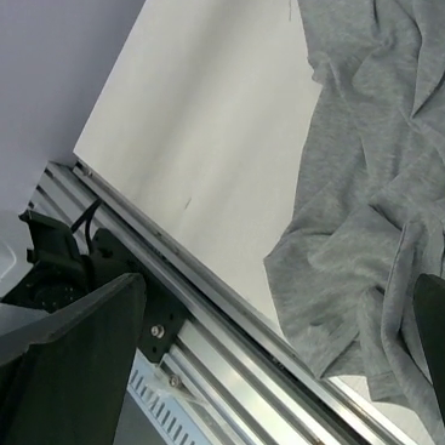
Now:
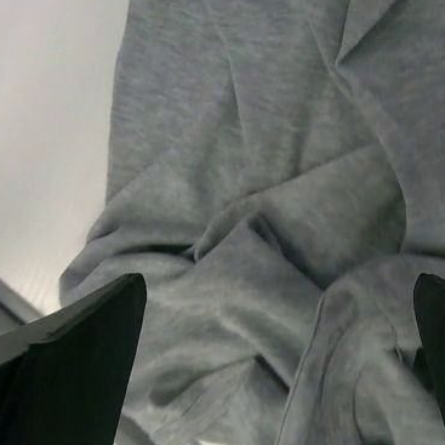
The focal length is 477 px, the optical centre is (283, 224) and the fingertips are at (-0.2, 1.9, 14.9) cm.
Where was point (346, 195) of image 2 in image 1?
[421, 181]
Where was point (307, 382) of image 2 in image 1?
[398, 271]
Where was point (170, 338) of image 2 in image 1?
[323, 284]
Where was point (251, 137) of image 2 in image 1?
[371, 167]
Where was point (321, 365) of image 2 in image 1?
[407, 264]
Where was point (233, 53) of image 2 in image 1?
[362, 131]
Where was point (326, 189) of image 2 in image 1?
[410, 179]
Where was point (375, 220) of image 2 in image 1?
[438, 191]
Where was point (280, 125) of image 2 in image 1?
[386, 156]
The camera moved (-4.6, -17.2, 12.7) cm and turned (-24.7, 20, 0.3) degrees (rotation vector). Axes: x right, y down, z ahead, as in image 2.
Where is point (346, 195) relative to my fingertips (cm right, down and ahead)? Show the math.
Match in image 1: (421, 181)
Lens distortion: small
With the camera's turn undone = (421, 181) rotated by (24.7, -20, -0.3) degrees = (255, -45)
Parallax in y = -45 − 195 = -240 px
Pixels from centre = -45 − 224 = -269 px
Depth = (focal length × move down − pixels from centre × move ahead) ÷ parallax = (477 × (-17.2) − (-269) × 12.7) ÷ (-240) = (-8204.4 − (-3416.3)) ÷ (-240) = -4788.1 ÷ (-240) = 20.0 cm
Right of the camera = (x − centre x) × depth ÷ focal length = (346 − 283) × 20.0 ÷ 477 = 2.6 cm
Down from the camera = (y − centre y) × depth ÷ focal length = (195 − 224) × 20.0 ÷ 477 = -1.2 cm
From the fingertips = (right, down, depth) − fingertips = (2.6, -1.2, 20.0) − (-0.2, 1.9, 14.9) = (2.8, -3.1, 5.1) cm
Would closing now pinch that exact spot? no
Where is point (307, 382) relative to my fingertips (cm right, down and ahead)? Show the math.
Match in image 1: (398, 271)
Lens distortion: small
With the camera's turn undone = (398, 271) rotated by (24.7, -20, -0.3) degrees = (228, 58)
Parallax in y = 58 − 382 = -324 px
Pixels from centre = 58 − 224 = -166 px
Depth = (focal length × move down − pixels from centre × move ahead) ÷ parallax = (477 × (-17.2) − (-166) × 12.7) ÷ (-324) = (-8204.4 − (-2108.2)) ÷ (-324) = -6096.2 ÷ (-324) = 18.8 cm
Right of the camera = (x − centre x) × depth ÷ focal length = (307 − 283) × 18.8 ÷ 477 = 0.9 cm
Down from the camera = (y − centre y) × depth ÷ focal length = (382 − 224) × 18.8 ÷ 477 = 6.2 cm
From the fingertips = (right, down, depth) − fingertips = (0.9, 6.2, 18.8) − (-0.2, 1.9, 14.9) = (1.1, 4.3, 3.9) cm
Would closing now pinch that exact spot? no
